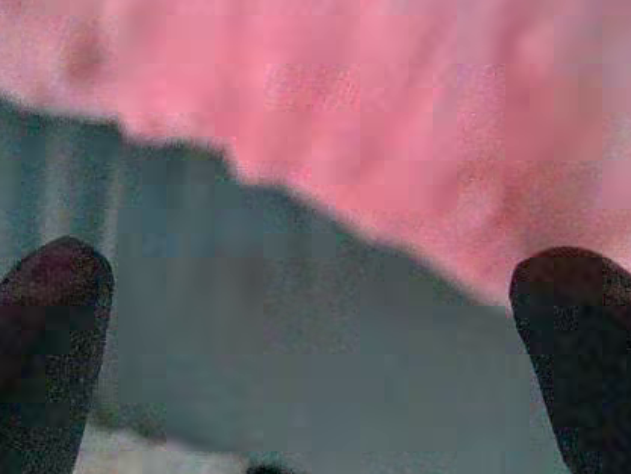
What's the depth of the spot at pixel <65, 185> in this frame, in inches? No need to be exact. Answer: Roughly 6 in
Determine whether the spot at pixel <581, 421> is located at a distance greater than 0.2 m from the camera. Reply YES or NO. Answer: NO
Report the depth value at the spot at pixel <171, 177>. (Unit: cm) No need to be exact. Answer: Roughly 15 cm
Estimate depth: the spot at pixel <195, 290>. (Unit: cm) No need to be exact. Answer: Roughly 16 cm
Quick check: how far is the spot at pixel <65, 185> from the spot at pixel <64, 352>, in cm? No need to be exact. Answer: Roughly 9 cm
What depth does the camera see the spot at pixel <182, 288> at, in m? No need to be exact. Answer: Roughly 0.16 m
